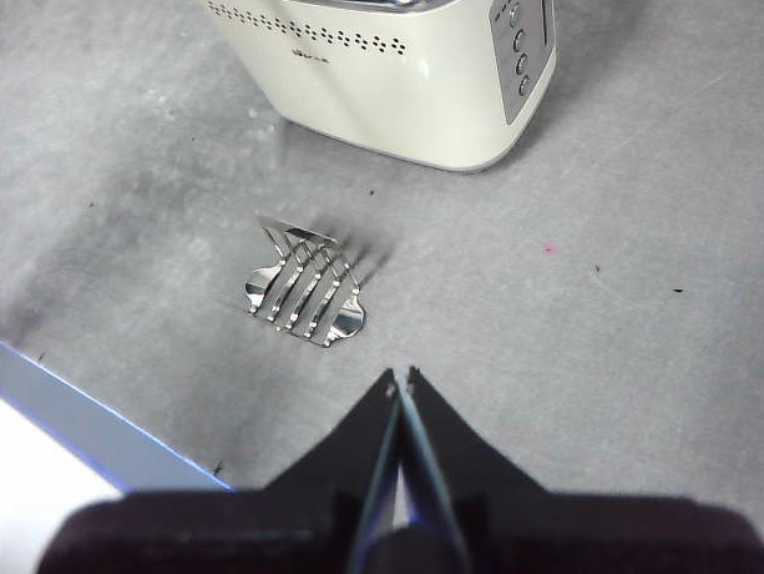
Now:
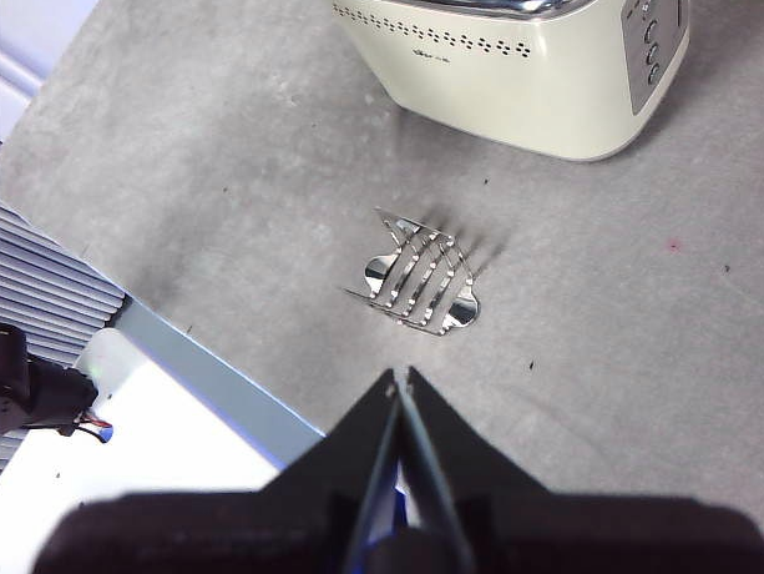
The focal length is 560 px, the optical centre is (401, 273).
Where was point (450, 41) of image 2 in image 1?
[328, 39]
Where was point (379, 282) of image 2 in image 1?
[260, 296]
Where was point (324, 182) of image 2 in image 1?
[203, 196]
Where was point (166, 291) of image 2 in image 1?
[16, 316]
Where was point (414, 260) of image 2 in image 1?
[298, 271]
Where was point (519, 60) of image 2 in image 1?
[395, 58]
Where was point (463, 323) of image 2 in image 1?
[348, 334]
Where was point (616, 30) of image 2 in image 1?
[485, 31]
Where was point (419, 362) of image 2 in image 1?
[301, 377]
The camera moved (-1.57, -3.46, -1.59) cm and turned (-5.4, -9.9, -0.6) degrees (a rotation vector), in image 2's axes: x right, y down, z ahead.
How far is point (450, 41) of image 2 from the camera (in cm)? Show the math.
Match in image 1: (328, 39)
Lens distortion: small
Corrected for the turn = (328, 39) rotated by (5.4, 9.9, 0.6) degrees = (427, -24)
Parallax in y = -24 - 41 = -65 px
Pixels from centre = -24 - 273 = -297 px
Depth = (focal length × move down - pixels from centre × move ahead) / parallax = (560 × (-3.46) - (-297) × (-1.59)) / (-65) = (-1937.6 - 472.23) / (-65) = -2409.83 / (-65) = 37.1 cm
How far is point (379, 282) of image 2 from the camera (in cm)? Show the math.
Match in image 1: (260, 296)
Lens distortion: small
Corrected for the turn = (260, 296) rotated by (5.4, 9.9, 0.6) degrees = (360, 242)
Parallax in y = 242 - 282 = -40 px
Pixels from centre = 242 - 273 = -31 px
Depth = (focal length × move down - pixels from centre × move ahead) / parallax = (560 × (-3.46) - (-31) × (-1.59)) / (-40) = (-1937.6 - 49.29) / (-40) = -1986.89 / (-40) = 49.7 cm
